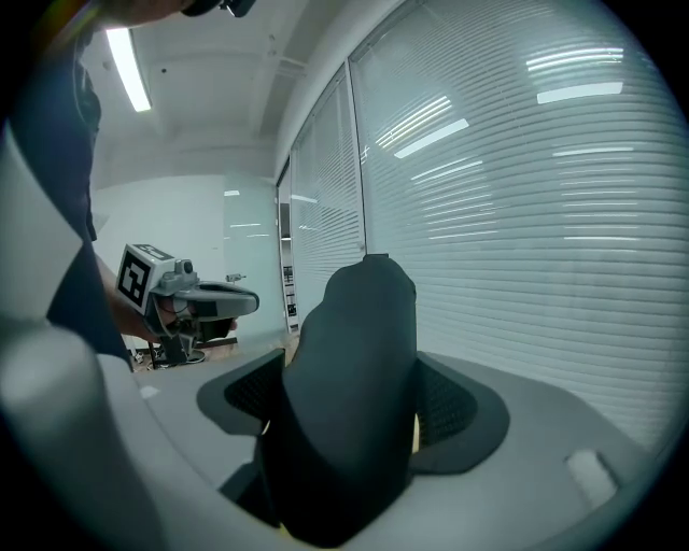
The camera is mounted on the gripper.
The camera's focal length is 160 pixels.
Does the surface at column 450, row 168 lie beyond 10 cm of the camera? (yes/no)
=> Yes
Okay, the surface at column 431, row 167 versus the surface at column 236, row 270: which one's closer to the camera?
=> The surface at column 431, row 167
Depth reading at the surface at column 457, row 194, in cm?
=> 31.6 cm
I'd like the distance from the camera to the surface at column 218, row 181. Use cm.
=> 180.4 cm
